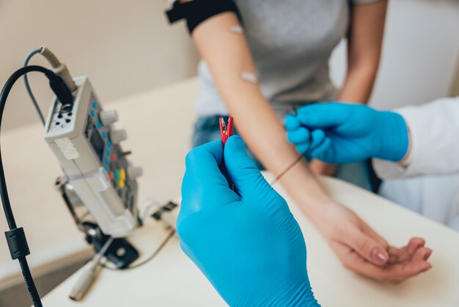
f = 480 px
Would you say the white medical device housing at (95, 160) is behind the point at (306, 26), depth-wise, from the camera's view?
No

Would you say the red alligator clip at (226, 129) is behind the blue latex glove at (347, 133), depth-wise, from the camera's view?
No

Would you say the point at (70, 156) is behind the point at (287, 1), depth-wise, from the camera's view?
No

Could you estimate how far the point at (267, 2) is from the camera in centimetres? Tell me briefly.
About 70.8 cm from the camera.

